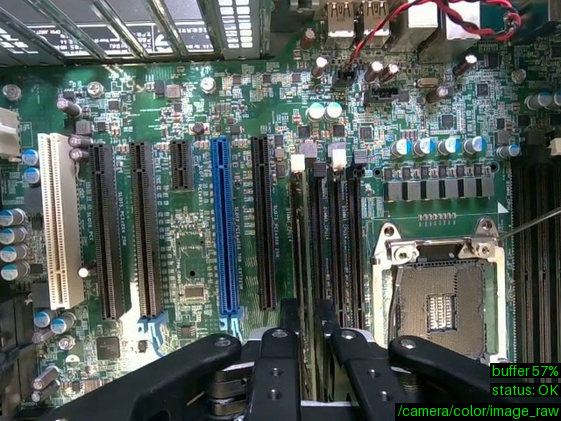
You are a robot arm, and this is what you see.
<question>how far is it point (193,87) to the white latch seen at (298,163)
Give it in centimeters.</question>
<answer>Approximately 7.1 cm</answer>
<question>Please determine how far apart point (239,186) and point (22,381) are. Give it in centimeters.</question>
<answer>Approximately 14.6 cm</answer>
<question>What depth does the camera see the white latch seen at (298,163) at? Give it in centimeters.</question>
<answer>Approximately 17.0 cm</answer>
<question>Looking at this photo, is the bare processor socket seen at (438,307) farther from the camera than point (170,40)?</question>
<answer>Yes</answer>
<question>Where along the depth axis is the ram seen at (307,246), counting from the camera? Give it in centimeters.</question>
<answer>Approximately 18.4 cm</answer>
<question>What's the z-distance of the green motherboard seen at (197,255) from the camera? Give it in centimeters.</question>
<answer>Approximately 18.6 cm</answer>
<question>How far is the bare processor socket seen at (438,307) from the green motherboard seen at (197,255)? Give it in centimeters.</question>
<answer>Approximately 13.6 cm</answer>
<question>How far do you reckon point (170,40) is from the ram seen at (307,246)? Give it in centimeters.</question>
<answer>Approximately 12.2 cm</answer>
